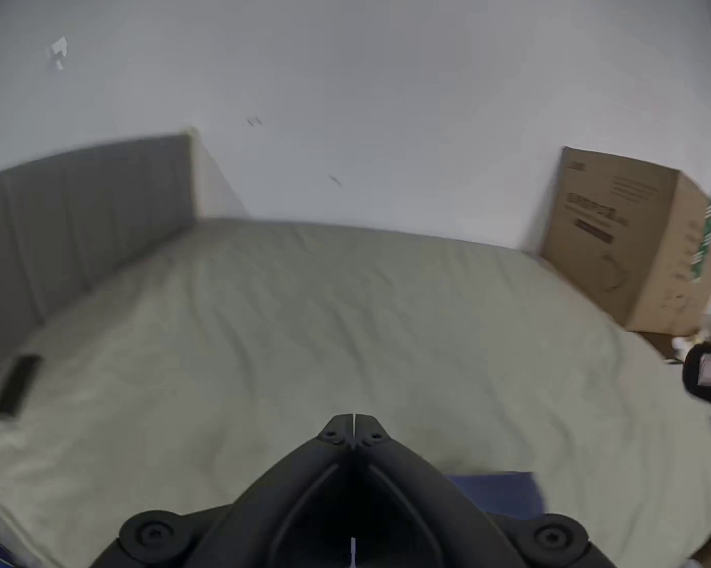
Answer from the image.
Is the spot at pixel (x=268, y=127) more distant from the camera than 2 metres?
no

